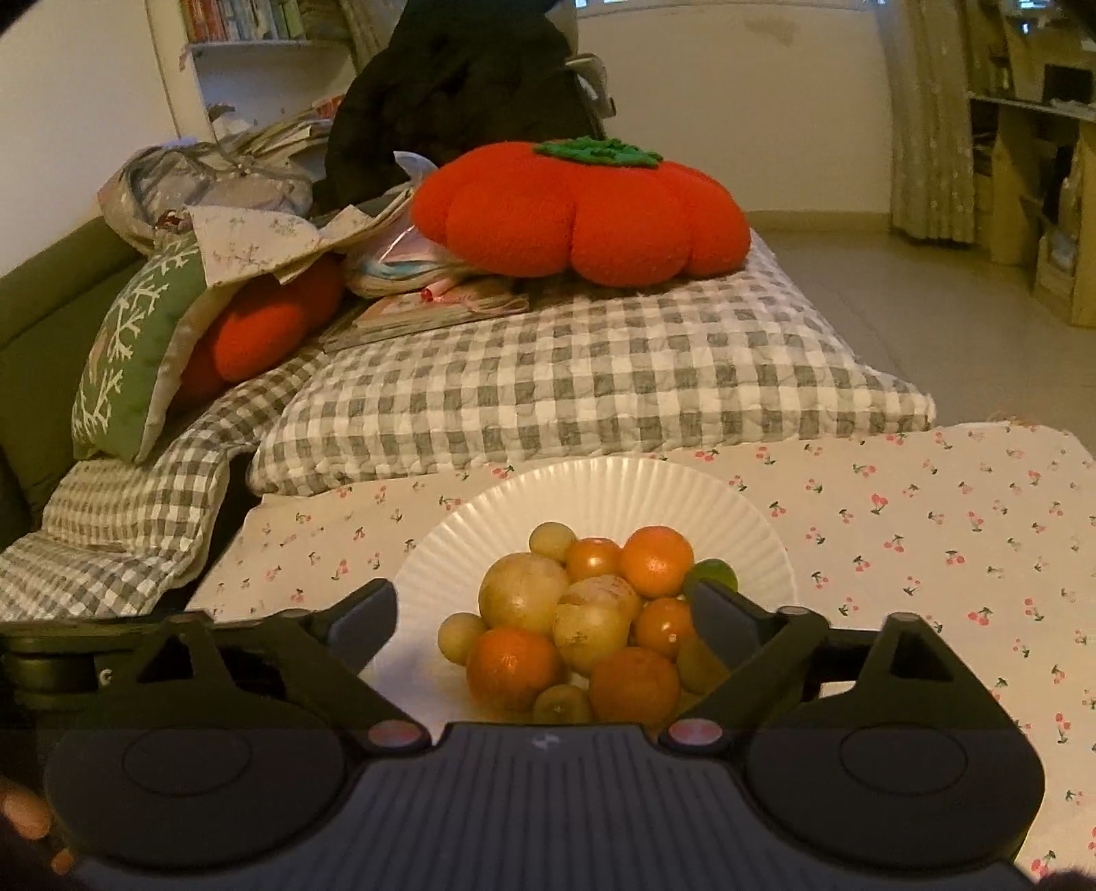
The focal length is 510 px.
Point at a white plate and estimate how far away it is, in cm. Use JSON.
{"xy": [603, 496], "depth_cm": 30.1}
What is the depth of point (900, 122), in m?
1.27
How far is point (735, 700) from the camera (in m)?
0.06
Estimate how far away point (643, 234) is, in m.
0.40
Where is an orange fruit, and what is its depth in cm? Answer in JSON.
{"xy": [656, 558], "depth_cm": 23.7}
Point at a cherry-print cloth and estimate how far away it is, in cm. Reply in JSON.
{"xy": [968, 527], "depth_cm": 24.2}
